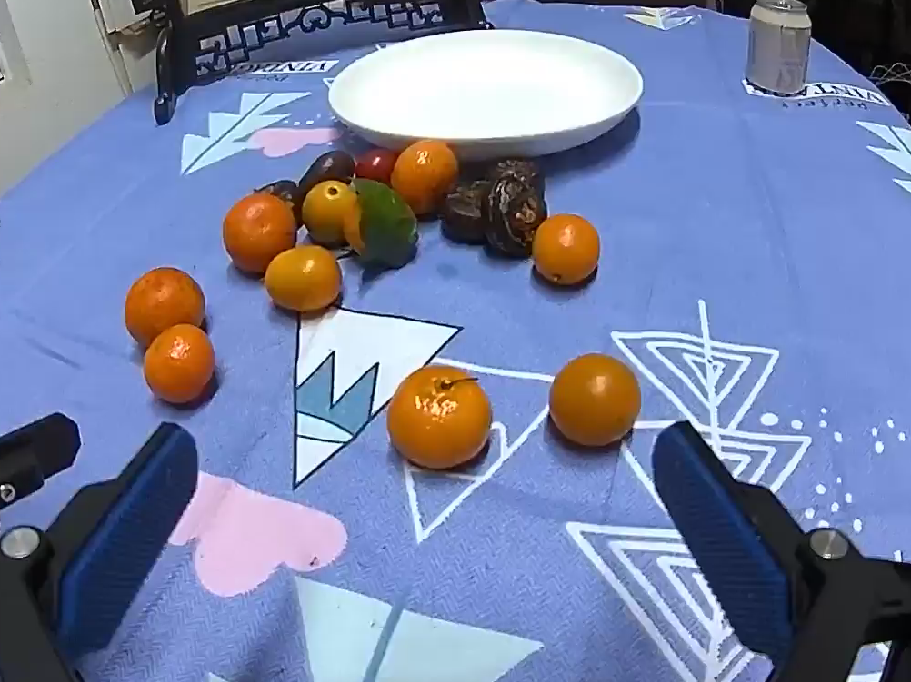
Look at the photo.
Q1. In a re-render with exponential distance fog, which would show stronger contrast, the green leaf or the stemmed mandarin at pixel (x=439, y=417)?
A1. The stemmed mandarin

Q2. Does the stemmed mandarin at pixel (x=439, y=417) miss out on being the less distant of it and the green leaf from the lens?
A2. No

